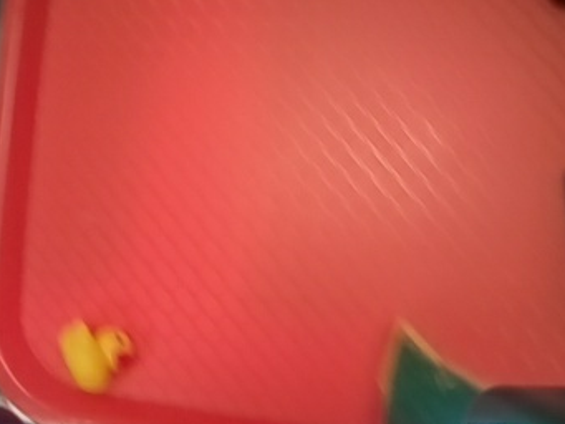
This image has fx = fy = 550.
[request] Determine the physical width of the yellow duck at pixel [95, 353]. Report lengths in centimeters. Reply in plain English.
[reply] The yellow duck at pixel [95, 353] is roughly 3.1 cm across.
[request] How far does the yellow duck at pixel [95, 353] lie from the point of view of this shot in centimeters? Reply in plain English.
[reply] The depth of the yellow duck at pixel [95, 353] is 25.3 cm.
